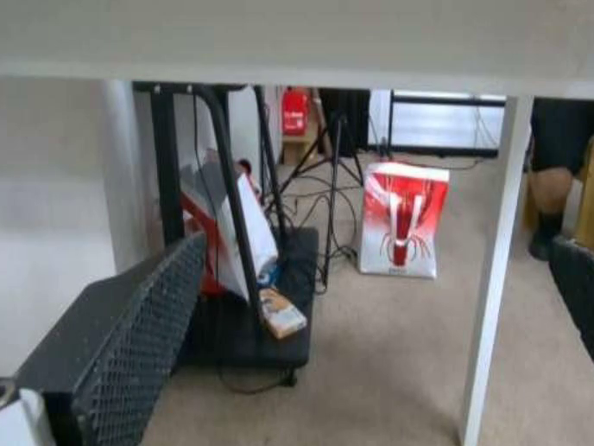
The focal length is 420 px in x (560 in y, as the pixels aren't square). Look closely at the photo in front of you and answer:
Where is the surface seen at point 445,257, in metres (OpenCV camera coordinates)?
(0.611, 0.106, 1.669)

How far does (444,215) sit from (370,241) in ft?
2.197

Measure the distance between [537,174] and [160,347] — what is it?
1675 mm

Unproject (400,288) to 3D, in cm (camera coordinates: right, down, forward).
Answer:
(37.4, 17.6, 147.9)

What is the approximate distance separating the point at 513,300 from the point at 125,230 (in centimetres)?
123.1

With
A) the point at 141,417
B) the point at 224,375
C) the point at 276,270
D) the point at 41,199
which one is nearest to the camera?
the point at 141,417

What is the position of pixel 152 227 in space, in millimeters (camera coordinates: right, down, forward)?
(-381, 10, 1158)

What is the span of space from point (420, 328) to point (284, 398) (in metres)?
0.481

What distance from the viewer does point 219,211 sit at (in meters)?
1.087

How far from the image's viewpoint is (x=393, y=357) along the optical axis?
1.187m

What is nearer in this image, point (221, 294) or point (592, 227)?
point (221, 294)

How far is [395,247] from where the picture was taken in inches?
58.91

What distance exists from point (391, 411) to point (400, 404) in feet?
0.112

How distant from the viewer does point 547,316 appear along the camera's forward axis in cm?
131.2

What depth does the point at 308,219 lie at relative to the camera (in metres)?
1.929

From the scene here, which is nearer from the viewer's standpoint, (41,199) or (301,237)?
(41,199)

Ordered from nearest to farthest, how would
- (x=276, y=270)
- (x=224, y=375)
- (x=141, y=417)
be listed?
(x=141, y=417)
(x=224, y=375)
(x=276, y=270)

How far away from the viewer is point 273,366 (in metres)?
1.077

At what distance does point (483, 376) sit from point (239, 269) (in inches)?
25.42

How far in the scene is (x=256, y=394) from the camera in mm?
1083

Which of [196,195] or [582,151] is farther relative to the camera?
[582,151]

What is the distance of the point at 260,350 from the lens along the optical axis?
109.9 centimetres

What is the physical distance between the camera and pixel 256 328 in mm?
1152
